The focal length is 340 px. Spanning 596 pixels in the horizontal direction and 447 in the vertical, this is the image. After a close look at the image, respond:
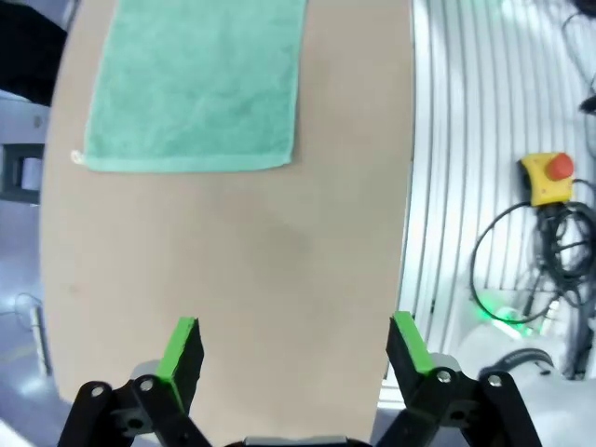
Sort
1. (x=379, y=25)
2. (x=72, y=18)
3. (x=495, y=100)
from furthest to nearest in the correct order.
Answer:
1. (x=72, y=18)
2. (x=495, y=100)
3. (x=379, y=25)

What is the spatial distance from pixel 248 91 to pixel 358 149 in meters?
0.160

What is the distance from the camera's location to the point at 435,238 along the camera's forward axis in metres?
0.512

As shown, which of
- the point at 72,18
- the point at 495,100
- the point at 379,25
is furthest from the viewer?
the point at 72,18

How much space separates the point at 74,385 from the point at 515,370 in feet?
2.390

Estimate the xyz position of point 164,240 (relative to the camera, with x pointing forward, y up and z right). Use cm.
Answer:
(43.8, -1.6, -18.2)

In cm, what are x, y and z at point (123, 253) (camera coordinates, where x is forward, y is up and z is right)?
(45.1, -3.7, -25.6)

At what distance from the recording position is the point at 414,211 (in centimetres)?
51.5

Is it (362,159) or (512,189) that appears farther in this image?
(512,189)

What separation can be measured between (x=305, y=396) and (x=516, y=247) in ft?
1.355

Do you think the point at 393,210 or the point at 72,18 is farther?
the point at 72,18

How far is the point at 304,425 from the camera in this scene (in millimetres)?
422

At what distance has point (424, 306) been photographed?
520 mm

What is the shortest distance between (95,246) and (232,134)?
0.278 metres

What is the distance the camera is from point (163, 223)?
43.7cm

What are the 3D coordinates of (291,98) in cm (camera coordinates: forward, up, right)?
(39.9, 16.2, -0.8)

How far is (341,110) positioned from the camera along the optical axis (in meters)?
0.391

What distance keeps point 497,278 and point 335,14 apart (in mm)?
479

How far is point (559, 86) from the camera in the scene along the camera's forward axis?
1.488 ft

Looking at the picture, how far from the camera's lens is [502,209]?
48.9cm

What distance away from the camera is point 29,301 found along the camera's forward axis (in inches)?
61.55

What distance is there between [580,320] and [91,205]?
0.863m

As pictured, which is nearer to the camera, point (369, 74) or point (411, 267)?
point (369, 74)
